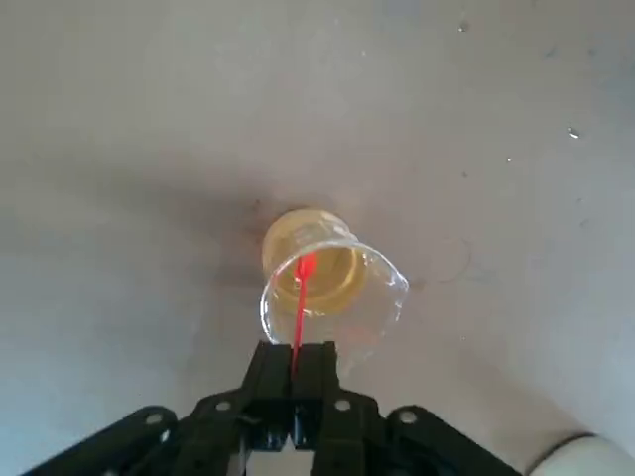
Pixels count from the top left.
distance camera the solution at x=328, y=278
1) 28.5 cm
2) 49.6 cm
1
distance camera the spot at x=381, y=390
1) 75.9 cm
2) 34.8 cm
2
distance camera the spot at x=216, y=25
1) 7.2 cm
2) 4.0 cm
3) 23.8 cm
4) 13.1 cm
3
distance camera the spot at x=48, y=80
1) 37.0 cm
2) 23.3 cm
2
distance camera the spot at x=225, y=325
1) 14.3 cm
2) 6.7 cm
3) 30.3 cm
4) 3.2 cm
3
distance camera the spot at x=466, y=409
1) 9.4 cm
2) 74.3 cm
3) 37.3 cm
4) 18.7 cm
3
